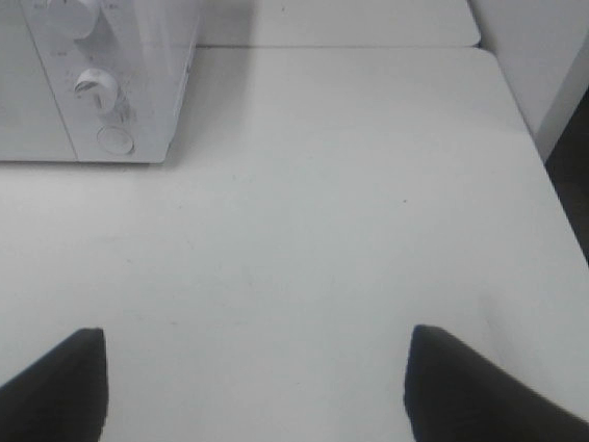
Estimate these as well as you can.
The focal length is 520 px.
> Would a small pan to the left move the microwave at (32,80) closer to the edge of the picture? Answer in JSON.
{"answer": "no"}
> Which way should the round button at (113,139) slide to reach the nearer side edge of the photo, left or right? Answer in JSON.
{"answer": "left"}
